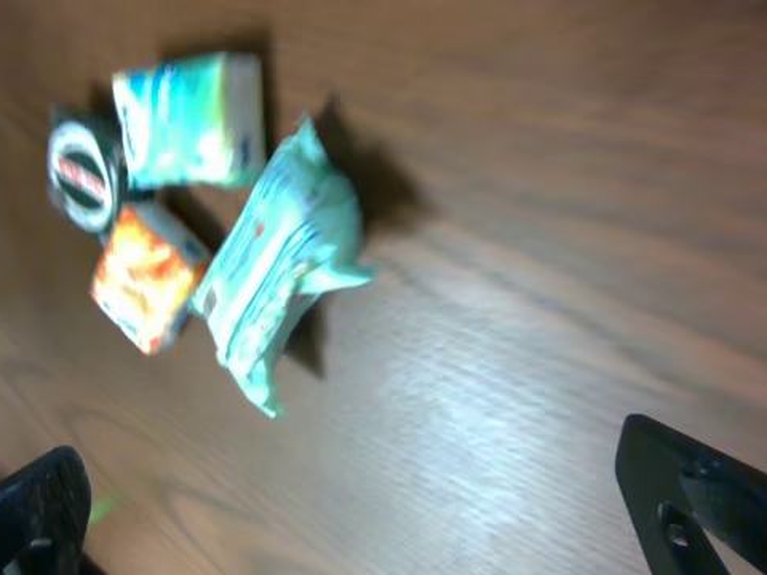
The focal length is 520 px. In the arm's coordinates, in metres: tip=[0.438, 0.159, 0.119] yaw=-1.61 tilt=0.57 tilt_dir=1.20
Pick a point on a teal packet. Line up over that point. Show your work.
Teal packet: pixel (285, 257)
Spot straight below the gripper: (511, 304)
Gap right in the picture ≈ -0.080 m
Gap up in the picture ≈ 0.016 m
Picture right, in the arm's axes = (cos(yaw), sin(yaw)) = (cos(-1.61), sin(-1.61)) = (-0.039, -0.999)
Picture up, in the arm's axes = (-sin(yaw), cos(yaw)) = (0.999, -0.039)
Move = gap right · picture right + gap up · picture up = -0.080 · (-0.039, -0.999) + 0.016 · (0.999, -0.039) = (0.019, 0.079) m
Target = tip + move = (0.438, 0.159) + (0.019, 0.079) = (0.457, 0.238) m
Length of the move = √(0.019² + 0.079²) = 0.081 m
Already lined up (within 0.02 m)? 0.081 ≥ 0.02, so no
